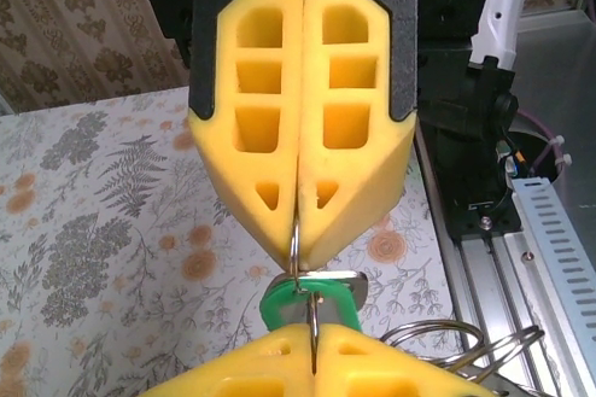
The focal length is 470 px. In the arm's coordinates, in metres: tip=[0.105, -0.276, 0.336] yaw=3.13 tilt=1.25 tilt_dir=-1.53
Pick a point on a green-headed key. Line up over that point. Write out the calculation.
Green-headed key: at (303, 297)
Where the gripper would land: below the image
Error right in the image ≈ -0.002 m
Error up in the image ≈ 0.012 m
Image right, in the arm's axes = (cos(yaw), sin(yaw)) = (cos(3.13), sin(3.13)) = (-1.000, 0.012)
Image up, in the arm's axes = (-sin(yaw), cos(yaw)) = (-0.012, -1.000)
Move = error right · image right + error up · image up = -0.002 · (-1.000, 0.012) + 0.012 · (-0.012, -1.000) = (0.002, -0.012) m
New position = tip + move = (0.105, -0.276) + (0.002, -0.012) = (0.107, -0.288) m
Distance to move = √(0.002² + (-0.012)²) = 0.012 m
Lined up to begin with (within 0.02 m)? 0.012 < 0.02, so yes
